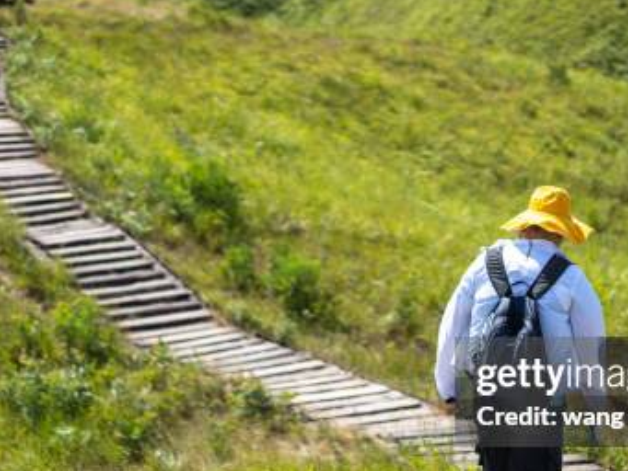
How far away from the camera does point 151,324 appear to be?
15.1 m

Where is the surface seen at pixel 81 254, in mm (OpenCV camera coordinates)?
(-3592, 303, 16597)

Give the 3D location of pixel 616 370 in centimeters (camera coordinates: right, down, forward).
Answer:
(381, 171, 1322)

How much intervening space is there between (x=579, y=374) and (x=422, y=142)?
24.6 meters

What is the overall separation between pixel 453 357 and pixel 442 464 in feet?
10.5

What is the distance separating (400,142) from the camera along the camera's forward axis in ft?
97.5

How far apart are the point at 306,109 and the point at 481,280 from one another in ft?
81.8

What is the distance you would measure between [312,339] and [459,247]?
6.24 metres

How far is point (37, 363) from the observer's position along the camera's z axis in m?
13.0

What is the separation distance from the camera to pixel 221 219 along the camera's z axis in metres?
18.7

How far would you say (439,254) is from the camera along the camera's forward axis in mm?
19815

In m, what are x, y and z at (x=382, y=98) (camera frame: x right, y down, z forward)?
(2.08, -4.17, 32.36)

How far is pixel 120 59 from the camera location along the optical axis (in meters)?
31.2

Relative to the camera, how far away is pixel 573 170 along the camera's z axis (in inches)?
1154

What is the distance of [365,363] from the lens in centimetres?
1423

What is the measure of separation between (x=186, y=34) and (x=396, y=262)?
61.6 ft

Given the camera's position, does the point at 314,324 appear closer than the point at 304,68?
Yes

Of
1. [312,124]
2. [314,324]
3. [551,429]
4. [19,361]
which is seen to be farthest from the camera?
[312,124]

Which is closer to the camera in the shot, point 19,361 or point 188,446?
point 188,446

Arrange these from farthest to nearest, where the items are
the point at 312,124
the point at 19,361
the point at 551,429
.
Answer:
the point at 312,124 → the point at 19,361 → the point at 551,429

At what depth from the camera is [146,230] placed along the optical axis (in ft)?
58.3

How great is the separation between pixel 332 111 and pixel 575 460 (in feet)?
73.5

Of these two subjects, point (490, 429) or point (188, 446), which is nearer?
point (490, 429)
